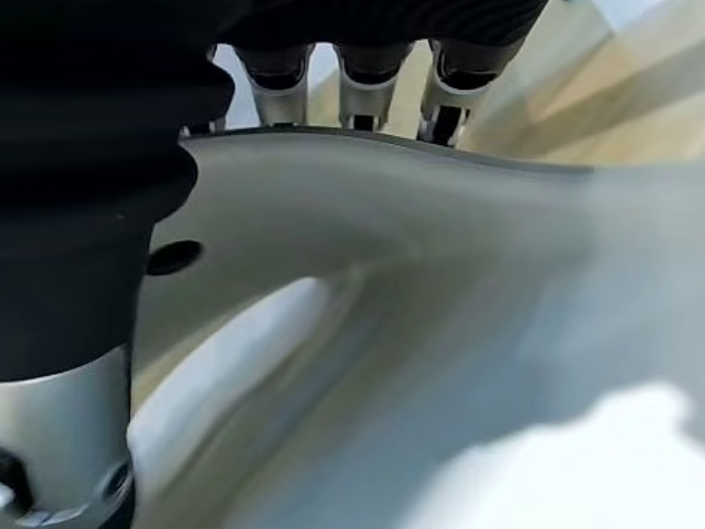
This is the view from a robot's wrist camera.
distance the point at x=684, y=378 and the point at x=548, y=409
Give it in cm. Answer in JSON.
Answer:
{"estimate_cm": 3.0}
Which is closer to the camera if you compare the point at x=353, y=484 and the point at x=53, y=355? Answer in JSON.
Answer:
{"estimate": "point at x=53, y=355"}
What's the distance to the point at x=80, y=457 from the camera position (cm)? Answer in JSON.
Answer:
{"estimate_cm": 7.2}
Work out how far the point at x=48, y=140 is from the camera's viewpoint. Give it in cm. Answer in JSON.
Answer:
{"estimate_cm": 4.6}
